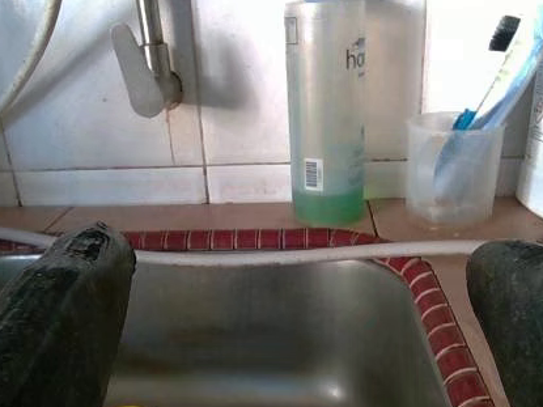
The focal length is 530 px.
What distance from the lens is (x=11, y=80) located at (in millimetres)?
469

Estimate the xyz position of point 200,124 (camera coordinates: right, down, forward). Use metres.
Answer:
(-0.064, -0.071, 0.473)

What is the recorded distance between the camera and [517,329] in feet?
0.279

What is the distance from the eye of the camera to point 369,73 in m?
0.444

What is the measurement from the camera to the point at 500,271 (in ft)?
0.303

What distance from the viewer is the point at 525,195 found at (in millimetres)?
434

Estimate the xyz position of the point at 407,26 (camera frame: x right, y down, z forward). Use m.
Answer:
(0.110, -0.144, 0.436)

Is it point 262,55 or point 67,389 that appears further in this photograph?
point 262,55

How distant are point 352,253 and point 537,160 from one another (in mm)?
166

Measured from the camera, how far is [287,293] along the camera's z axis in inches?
16.14

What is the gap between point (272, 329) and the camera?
42.5 centimetres

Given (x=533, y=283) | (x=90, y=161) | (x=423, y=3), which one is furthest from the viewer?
(x=90, y=161)

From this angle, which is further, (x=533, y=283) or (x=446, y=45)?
(x=446, y=45)

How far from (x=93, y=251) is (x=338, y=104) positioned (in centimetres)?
33.2

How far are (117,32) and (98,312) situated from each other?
0.344m

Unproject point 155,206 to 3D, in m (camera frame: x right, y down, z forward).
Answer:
(-0.111, 0.002, 0.494)

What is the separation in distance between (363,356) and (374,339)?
0.078 ft

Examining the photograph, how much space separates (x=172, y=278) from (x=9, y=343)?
0.361 m

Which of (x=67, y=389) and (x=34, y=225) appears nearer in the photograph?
(x=67, y=389)

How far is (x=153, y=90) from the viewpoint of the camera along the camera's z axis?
395 mm

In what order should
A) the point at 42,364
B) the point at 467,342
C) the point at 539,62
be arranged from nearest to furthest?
the point at 42,364 → the point at 467,342 → the point at 539,62

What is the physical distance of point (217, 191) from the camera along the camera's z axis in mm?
491

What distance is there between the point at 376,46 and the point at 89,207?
0.299 metres
